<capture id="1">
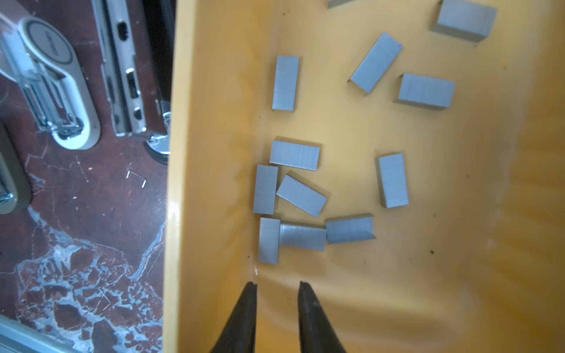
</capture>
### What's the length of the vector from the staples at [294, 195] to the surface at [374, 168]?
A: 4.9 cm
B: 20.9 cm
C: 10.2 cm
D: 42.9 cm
A

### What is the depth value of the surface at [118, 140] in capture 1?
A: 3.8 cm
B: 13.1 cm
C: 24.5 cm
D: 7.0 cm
B

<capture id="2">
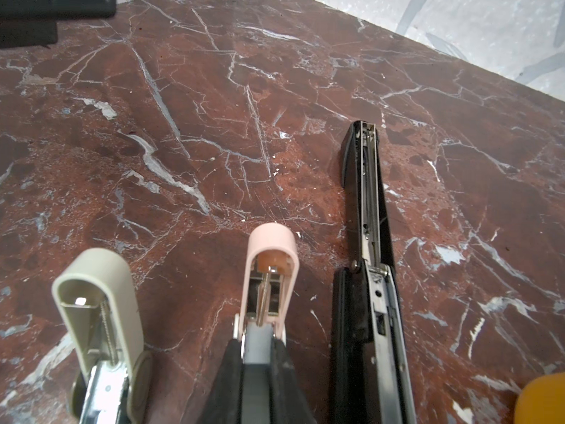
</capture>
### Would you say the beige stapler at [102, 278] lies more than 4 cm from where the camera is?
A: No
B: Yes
B

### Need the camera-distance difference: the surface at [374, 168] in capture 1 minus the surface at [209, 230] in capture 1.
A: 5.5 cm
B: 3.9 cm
B

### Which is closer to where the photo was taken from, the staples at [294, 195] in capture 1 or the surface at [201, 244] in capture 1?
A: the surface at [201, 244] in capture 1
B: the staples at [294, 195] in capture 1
A

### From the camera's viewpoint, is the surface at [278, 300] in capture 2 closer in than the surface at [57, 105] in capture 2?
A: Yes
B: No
A

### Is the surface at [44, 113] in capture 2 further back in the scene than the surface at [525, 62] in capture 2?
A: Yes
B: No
B

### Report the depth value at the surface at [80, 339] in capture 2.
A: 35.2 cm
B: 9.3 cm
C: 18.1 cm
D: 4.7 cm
B

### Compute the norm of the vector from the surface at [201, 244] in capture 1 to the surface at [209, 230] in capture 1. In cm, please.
0.6 cm

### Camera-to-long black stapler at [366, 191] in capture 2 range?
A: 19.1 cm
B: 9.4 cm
A

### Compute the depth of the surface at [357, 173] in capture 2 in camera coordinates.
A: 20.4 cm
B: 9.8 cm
A

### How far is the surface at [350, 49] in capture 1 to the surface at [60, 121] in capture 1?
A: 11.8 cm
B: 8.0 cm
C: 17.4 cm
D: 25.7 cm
C

